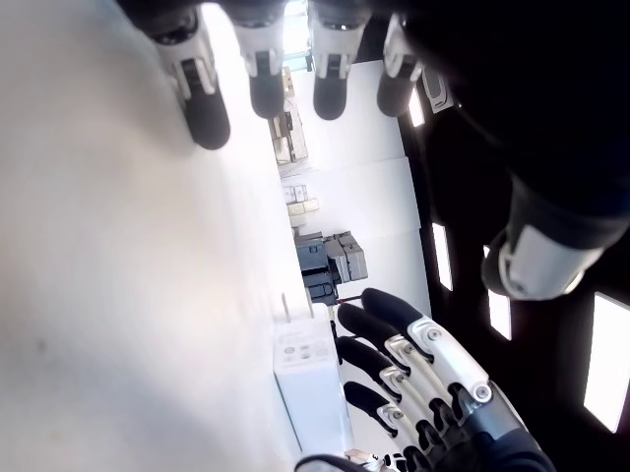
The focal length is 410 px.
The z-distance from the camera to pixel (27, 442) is 3.9 cm.
